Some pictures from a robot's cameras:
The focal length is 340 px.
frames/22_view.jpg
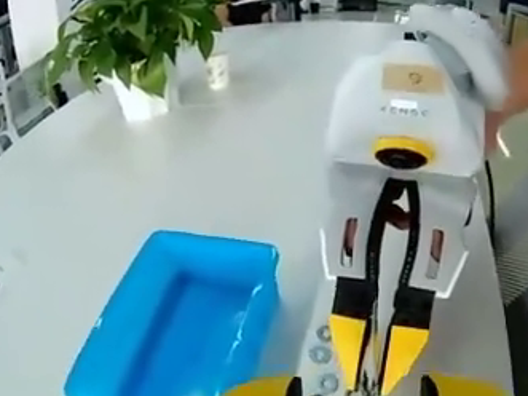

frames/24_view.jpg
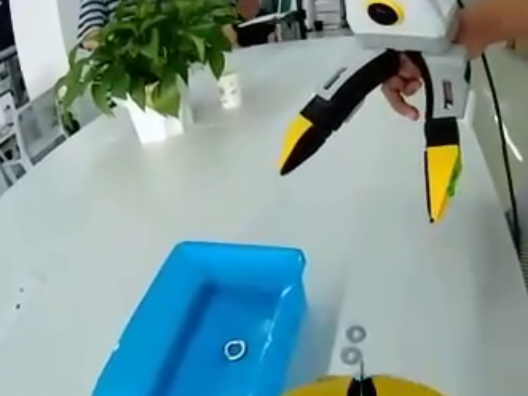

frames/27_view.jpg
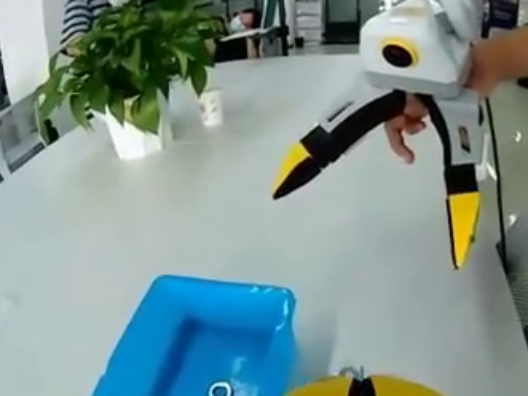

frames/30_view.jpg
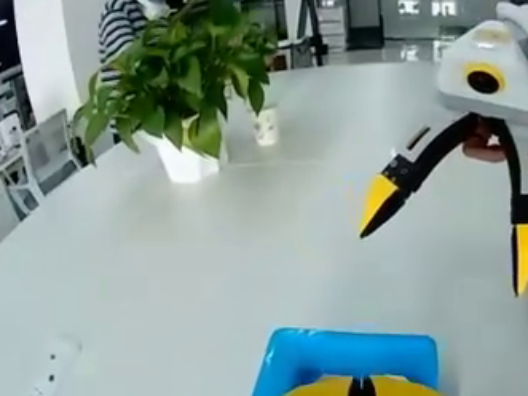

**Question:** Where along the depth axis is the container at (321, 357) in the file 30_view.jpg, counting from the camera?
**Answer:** around 0.240 meters

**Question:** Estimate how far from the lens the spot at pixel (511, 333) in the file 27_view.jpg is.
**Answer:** around 0.204 meters

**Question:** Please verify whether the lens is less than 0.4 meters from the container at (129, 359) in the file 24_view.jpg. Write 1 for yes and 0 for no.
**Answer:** 1

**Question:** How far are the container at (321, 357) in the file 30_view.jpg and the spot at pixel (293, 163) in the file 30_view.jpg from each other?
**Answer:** around 0.428 meters

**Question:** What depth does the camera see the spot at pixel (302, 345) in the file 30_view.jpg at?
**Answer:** around 0.240 meters

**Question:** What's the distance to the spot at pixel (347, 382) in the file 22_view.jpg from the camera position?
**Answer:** around 0.166 meters

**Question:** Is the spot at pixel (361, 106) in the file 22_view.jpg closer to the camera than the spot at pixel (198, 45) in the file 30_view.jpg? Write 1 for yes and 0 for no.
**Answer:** 1

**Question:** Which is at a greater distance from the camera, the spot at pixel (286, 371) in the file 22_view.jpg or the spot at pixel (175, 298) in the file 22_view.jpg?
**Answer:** the spot at pixel (175, 298) in the file 22_view.jpg

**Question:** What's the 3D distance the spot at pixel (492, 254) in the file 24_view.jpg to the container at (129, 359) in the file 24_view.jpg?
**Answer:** around 0.329 meters

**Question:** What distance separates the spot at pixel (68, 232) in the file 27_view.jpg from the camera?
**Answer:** around 0.468 meters

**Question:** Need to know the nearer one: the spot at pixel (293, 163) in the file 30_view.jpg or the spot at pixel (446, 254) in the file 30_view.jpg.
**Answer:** the spot at pixel (446, 254) in the file 30_view.jpg

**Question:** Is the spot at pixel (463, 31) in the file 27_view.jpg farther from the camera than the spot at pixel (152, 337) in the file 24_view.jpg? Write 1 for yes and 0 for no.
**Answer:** 0

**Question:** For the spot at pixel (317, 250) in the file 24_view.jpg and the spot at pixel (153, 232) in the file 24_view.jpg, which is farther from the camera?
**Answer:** the spot at pixel (153, 232) in the file 24_view.jpg

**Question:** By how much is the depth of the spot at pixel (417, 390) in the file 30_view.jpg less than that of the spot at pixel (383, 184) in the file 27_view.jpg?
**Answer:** 0.354 meters

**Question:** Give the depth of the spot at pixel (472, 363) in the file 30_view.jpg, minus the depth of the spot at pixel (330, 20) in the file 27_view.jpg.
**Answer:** -5.161 meters

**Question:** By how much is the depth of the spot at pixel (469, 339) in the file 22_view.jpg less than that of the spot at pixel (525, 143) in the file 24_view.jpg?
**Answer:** 1.570 meters

